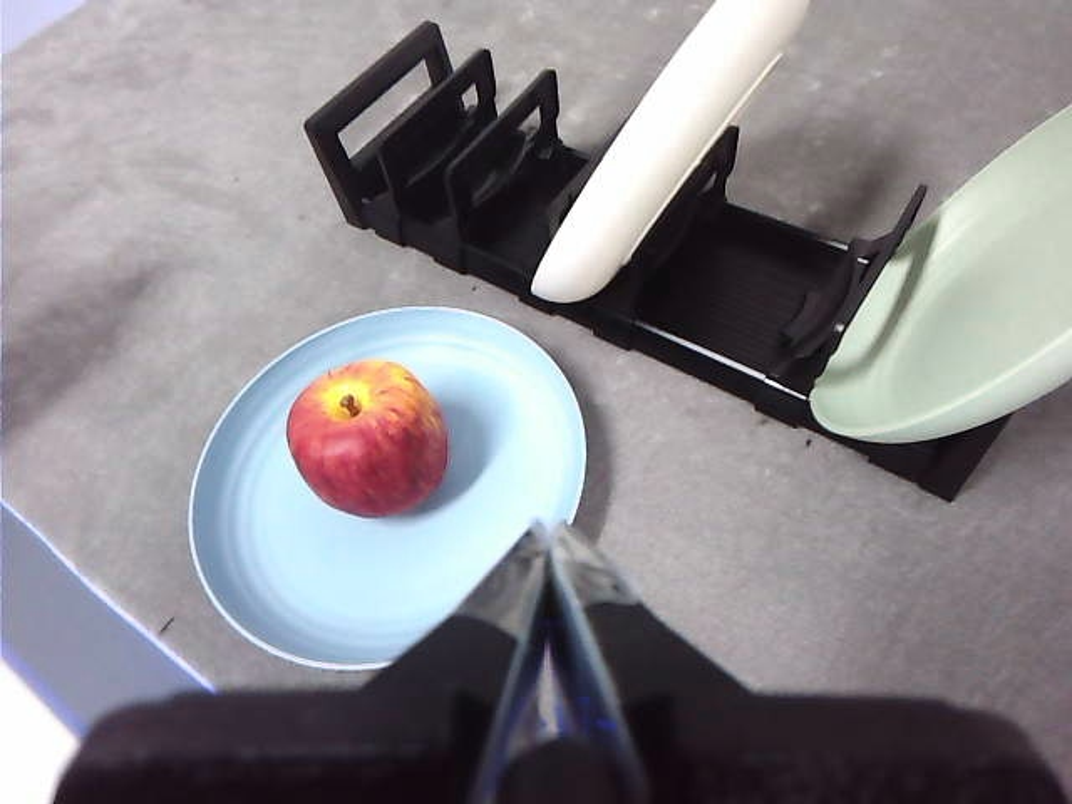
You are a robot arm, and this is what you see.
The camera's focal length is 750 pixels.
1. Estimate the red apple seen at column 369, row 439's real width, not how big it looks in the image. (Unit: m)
I'd put it at 0.065m.
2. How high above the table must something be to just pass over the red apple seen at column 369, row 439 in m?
It reaches 0.076m.
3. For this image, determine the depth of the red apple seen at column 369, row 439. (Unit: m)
Depth: 0.322m.
